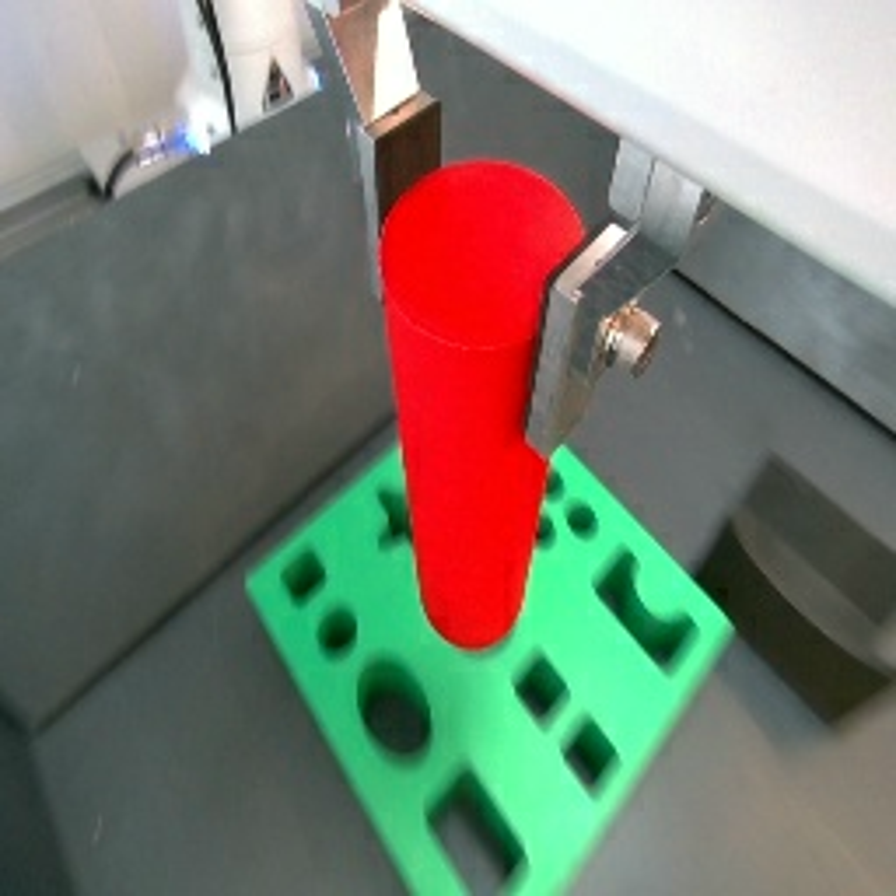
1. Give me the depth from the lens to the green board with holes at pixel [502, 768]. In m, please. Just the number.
0.314
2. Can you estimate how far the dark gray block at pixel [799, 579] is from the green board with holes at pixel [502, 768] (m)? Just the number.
0.274
